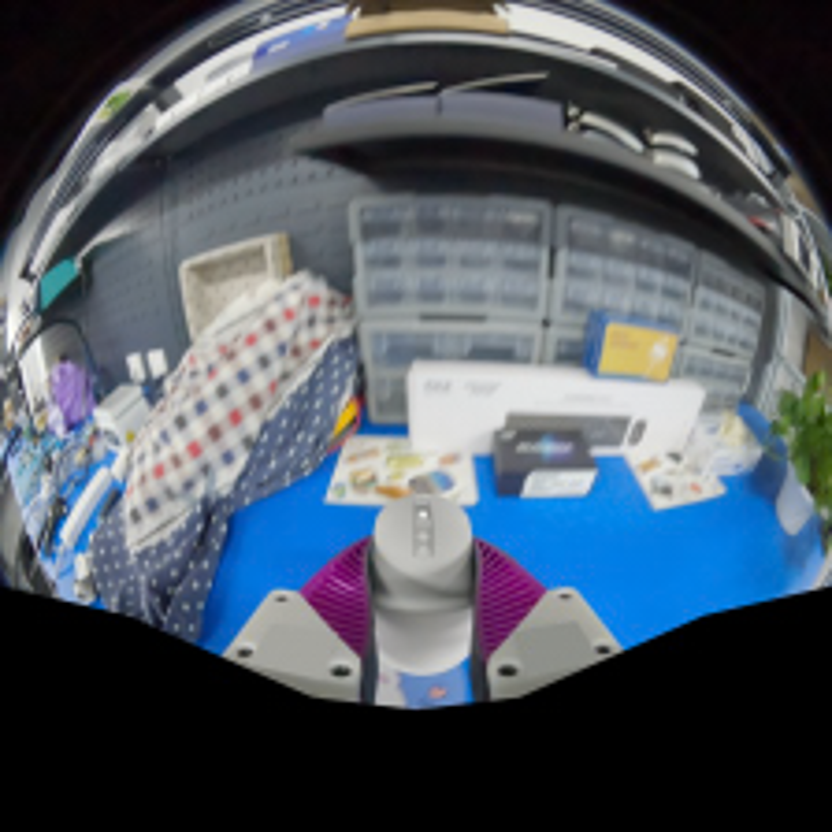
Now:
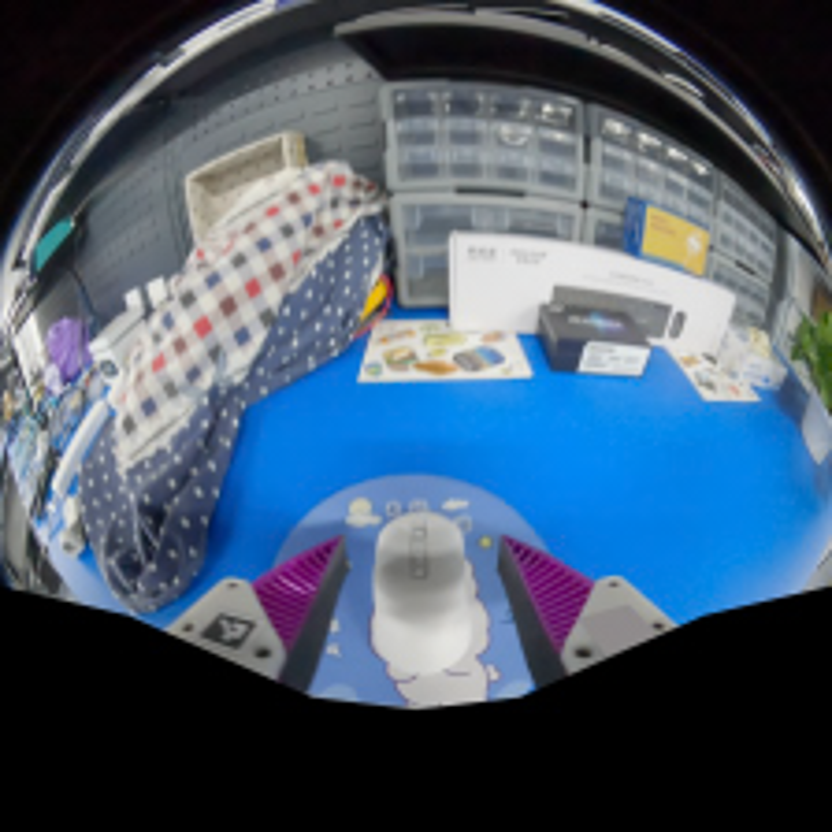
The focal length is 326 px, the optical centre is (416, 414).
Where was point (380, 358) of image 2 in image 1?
[346, 479]
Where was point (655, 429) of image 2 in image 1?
[589, 550]
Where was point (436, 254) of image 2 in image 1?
[402, 377]
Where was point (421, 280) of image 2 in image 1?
[388, 401]
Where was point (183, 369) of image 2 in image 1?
[180, 480]
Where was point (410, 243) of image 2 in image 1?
[377, 366]
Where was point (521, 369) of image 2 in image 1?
[468, 495]
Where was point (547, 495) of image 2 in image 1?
hidden
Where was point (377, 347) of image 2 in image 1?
[344, 466]
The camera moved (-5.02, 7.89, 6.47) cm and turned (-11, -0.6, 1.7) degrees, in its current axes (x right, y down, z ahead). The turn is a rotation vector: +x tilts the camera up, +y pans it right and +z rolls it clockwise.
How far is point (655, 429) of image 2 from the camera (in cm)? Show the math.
Same point in image 1: (589, 550)
Lens distortion: too large to triangulate
Estimated depth ≈ 29.8 cm
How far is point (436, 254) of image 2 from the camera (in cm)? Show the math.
Same point in image 1: (402, 377)
Lens distortion: too large to triangulate
Estimated depth ≈ 43.7 cm
